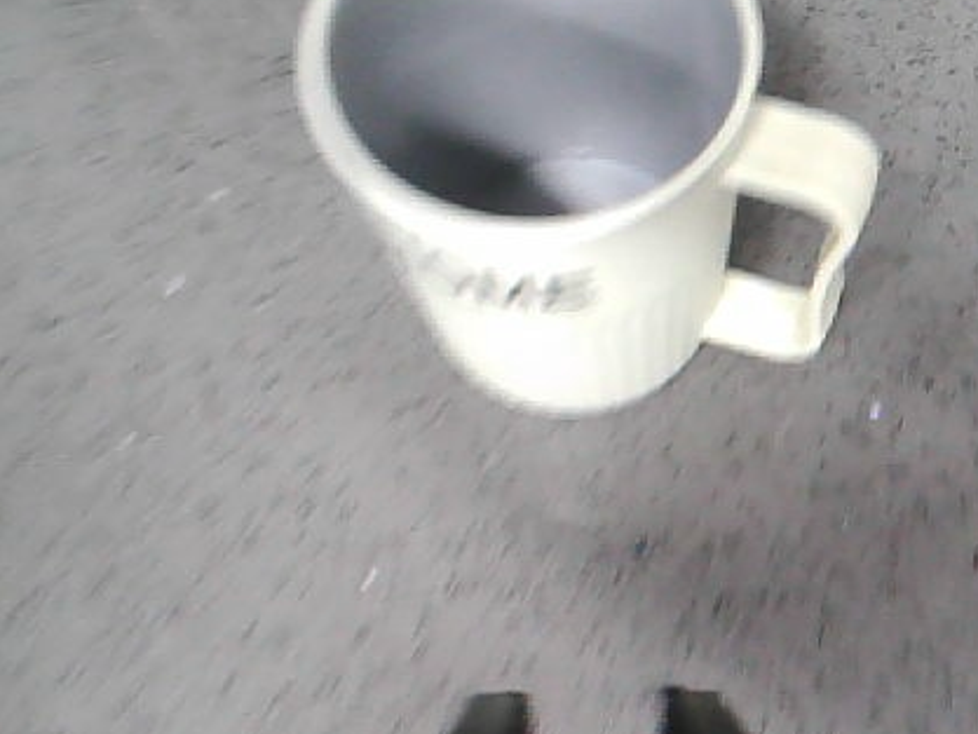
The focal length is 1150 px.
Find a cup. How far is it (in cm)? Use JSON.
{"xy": [547, 132], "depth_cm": 29.6}
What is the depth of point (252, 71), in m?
0.326
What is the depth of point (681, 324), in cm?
27.1
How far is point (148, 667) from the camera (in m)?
0.284
